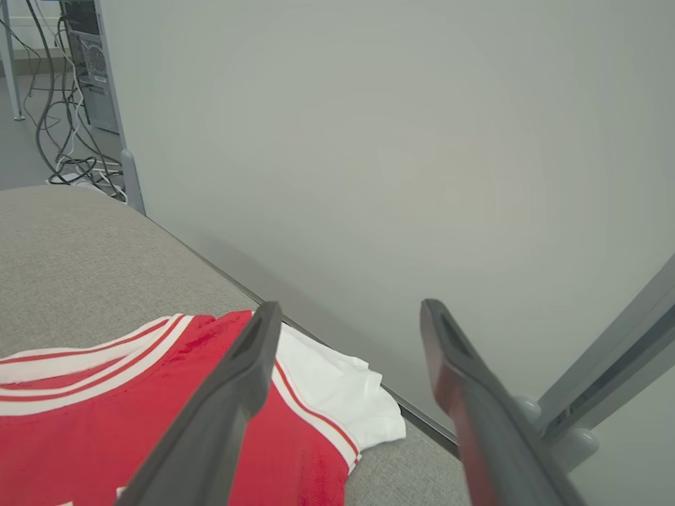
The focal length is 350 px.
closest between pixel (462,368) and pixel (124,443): pixel (462,368)
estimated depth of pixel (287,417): 9.4 in
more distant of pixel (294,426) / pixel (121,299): pixel (121,299)
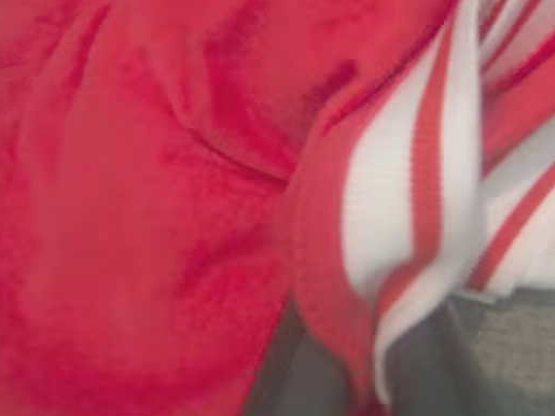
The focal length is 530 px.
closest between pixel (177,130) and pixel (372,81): pixel (372,81)
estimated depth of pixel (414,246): 2.9 in
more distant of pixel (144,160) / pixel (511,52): pixel (144,160)
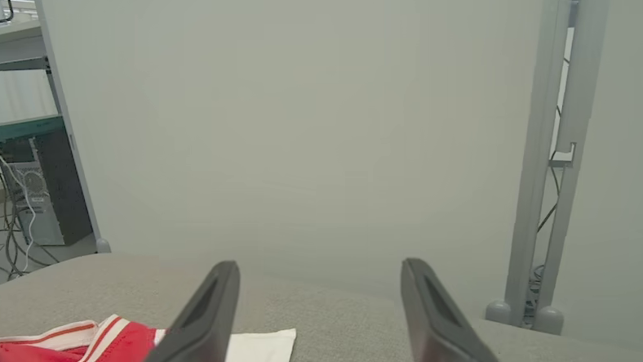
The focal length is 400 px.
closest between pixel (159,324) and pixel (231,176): pixel (159,324)
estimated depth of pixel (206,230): 34.0 in
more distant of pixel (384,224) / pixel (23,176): pixel (23,176)
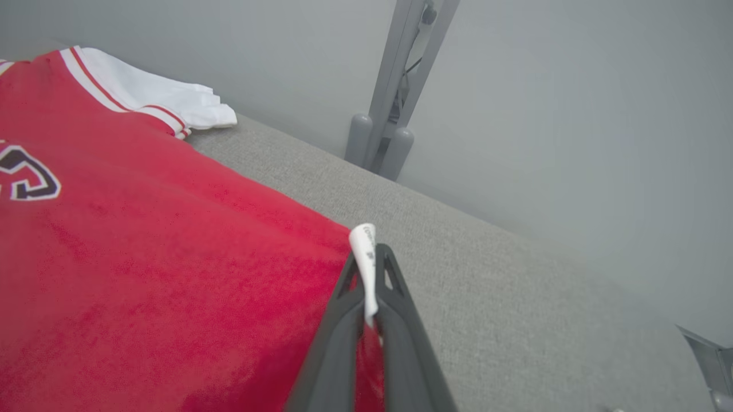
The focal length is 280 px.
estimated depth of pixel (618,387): 7.0 in
